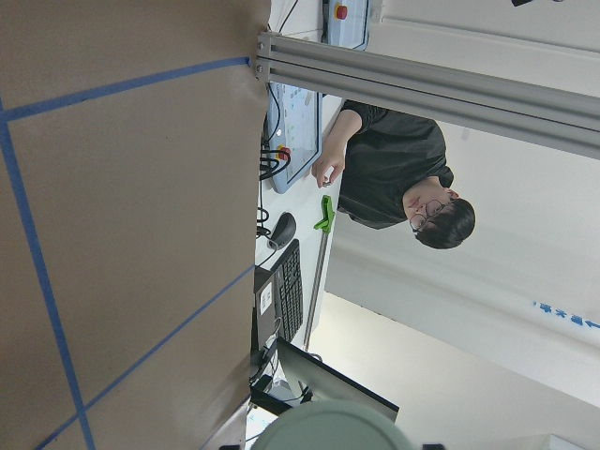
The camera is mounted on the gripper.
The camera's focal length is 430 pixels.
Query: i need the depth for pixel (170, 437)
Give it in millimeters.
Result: 794 millimeters
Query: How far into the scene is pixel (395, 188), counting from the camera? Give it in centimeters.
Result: 153.9 centimeters
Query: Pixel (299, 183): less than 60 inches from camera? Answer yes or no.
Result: yes
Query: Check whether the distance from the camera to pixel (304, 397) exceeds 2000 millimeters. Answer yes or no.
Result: no
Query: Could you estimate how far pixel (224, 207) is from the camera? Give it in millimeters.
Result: 699 millimeters
